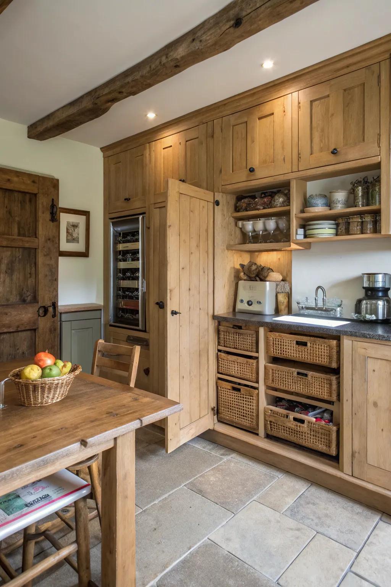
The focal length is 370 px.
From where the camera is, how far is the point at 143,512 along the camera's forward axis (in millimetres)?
2064

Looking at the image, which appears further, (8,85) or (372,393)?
(8,85)

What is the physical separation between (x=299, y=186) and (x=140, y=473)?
2.26 m

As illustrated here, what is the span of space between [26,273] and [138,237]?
1.07 m

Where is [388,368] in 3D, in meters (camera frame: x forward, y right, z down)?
(2.07, 1.06, 0.42)

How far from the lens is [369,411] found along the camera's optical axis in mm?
2145

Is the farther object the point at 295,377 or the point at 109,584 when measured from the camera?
the point at 295,377

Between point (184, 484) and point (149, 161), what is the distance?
275 cm

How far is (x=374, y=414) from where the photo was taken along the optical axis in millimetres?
2127

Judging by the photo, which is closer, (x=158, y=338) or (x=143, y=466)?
(x=143, y=466)

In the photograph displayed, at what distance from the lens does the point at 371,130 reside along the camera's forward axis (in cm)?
228

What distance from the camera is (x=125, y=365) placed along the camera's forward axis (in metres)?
1.98

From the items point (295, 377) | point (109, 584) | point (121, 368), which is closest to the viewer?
point (109, 584)

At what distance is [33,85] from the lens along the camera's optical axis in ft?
8.92

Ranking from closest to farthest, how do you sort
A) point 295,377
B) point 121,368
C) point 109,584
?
point 109,584, point 121,368, point 295,377

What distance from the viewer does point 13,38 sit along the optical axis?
7.22ft

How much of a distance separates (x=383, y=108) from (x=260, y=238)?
1227 millimetres

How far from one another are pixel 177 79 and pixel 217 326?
71.2 inches

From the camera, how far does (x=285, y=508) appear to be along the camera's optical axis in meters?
2.12

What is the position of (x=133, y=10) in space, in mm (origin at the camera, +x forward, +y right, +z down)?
(1943, -322, -1463)

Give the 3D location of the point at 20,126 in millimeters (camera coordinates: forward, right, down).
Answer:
(3430, -1598, -1524)

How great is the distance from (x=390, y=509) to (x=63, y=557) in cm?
172

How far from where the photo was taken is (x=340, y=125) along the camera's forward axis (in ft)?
7.90
